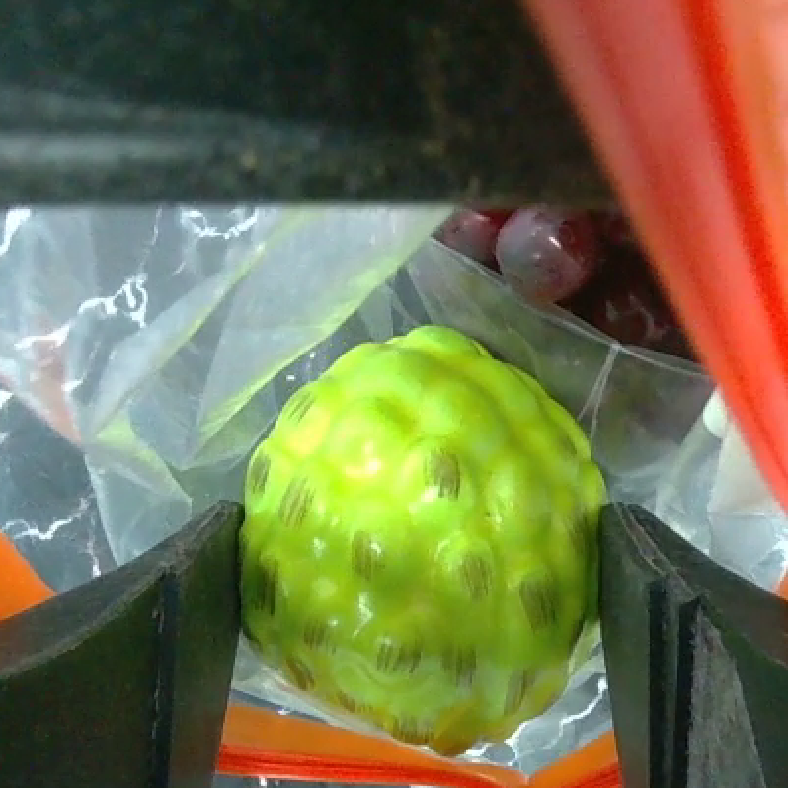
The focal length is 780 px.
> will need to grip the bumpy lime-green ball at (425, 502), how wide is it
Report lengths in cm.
roughly 6.1 cm
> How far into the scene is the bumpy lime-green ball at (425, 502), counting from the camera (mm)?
I'd say 119 mm.
